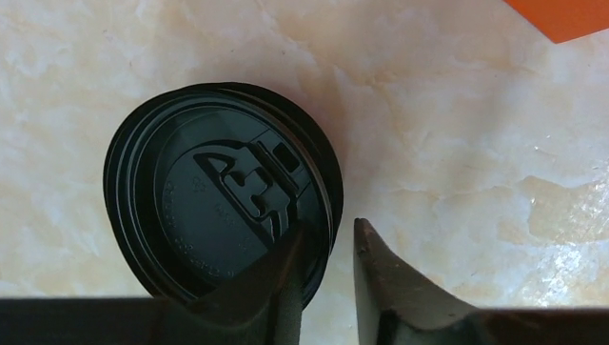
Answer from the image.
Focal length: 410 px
the point at (117,287) or the point at (171,105) farther away = point at (117,287)
the point at (304,49) depth (metres) = 0.177
front-most of the table near (509,137), the point at (277,91) = table near (509,137)
